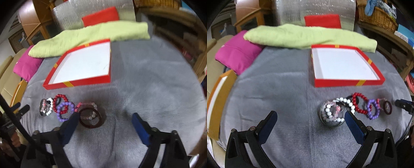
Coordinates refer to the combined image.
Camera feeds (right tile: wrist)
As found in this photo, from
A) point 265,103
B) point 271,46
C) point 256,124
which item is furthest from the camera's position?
point 271,46

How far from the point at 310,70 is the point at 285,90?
0.115 metres

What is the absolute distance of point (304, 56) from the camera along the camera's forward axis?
346mm

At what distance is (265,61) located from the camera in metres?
0.340

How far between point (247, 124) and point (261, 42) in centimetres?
42.8

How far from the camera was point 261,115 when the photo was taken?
170 mm

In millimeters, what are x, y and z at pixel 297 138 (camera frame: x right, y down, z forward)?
(-26, 104, 140)

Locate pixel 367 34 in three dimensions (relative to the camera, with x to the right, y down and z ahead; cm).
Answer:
(81.0, -76.2, 69.2)

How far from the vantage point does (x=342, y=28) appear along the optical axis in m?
0.730

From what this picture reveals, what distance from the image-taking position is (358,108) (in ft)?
0.530

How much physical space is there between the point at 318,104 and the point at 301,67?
160mm

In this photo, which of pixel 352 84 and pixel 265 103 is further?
pixel 352 84

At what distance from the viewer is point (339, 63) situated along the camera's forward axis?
28.8 cm

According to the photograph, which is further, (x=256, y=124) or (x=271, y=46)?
(x=271, y=46)

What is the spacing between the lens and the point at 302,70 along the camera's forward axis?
0.277m

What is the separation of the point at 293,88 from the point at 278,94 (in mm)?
45

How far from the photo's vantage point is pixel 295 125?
0.515 feet
